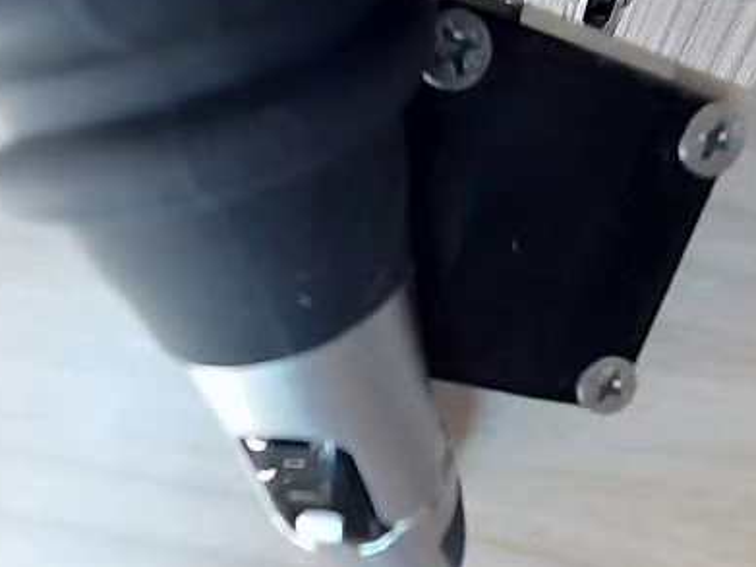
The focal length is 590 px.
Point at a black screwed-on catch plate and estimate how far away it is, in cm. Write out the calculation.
Position in the image: (557, 204)
Opposite edges: (465, 381), (598, 57)
Apparent size = √((598 - 465)² + (381 - 57)²) = 350 px
Actual size ≈ 5.0 cm
Depth = focal length · actual size / apparent size = 590 · 5.0 / 350 = 8.4 cm
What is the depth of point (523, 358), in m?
0.091
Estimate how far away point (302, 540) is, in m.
0.078
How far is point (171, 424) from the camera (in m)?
0.094
